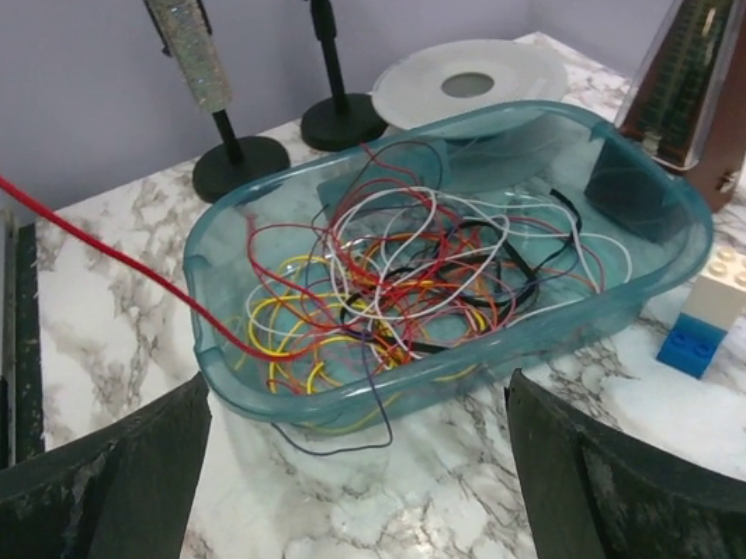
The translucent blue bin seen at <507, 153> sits 44.0cm from the gripper's fingertips.
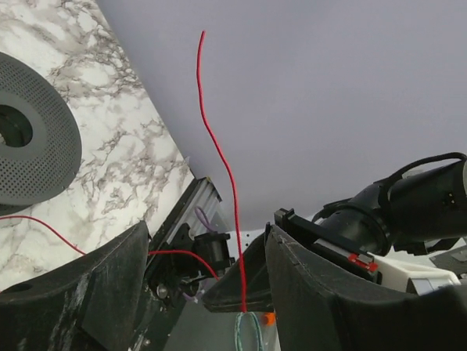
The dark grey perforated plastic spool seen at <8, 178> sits 31.5cm from the gripper's fingertips.
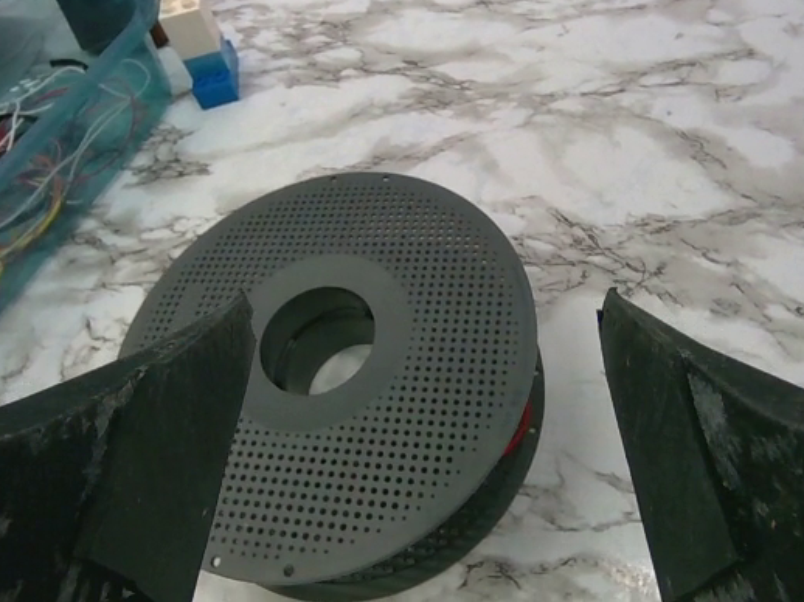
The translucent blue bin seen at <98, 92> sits 38.5cm from the gripper's fingertips.
